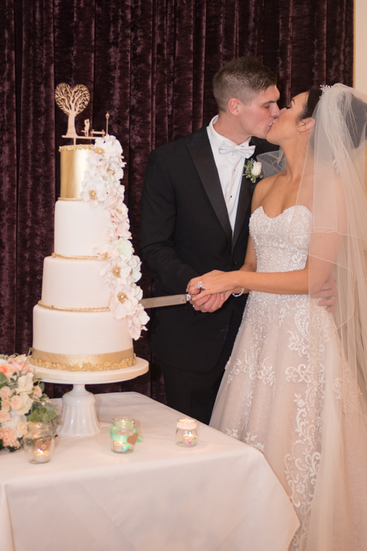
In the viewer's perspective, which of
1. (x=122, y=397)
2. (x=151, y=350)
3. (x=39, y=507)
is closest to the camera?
(x=39, y=507)

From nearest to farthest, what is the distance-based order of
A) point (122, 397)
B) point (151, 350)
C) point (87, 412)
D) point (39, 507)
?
point (39, 507) < point (87, 412) < point (122, 397) < point (151, 350)

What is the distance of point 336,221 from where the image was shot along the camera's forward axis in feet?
7.46

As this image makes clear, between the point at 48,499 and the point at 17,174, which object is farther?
the point at 17,174

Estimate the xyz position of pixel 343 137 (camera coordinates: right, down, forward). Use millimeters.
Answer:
(592, -507, 2340)

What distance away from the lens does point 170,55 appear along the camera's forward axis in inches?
132

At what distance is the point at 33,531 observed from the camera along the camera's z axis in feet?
5.08

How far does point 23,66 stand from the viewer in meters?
3.00

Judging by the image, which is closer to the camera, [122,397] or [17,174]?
[122,397]

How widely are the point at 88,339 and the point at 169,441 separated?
0.39m

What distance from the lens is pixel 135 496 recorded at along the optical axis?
1.67 meters

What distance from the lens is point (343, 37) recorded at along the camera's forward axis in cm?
368

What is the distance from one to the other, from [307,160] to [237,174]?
17.5 inches

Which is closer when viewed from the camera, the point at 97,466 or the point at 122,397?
the point at 97,466

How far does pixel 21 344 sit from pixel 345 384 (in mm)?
1649

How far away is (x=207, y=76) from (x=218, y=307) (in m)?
1.52

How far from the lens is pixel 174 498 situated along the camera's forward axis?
172 cm

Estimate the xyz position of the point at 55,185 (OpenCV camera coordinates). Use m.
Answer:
(-0.65, -0.46, 3.18)

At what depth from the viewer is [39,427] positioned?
1667mm

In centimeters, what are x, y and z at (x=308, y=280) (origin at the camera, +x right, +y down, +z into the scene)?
(47, 2, 237)

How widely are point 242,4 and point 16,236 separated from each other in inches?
70.4

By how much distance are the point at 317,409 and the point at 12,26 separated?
221cm

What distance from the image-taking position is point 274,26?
357cm
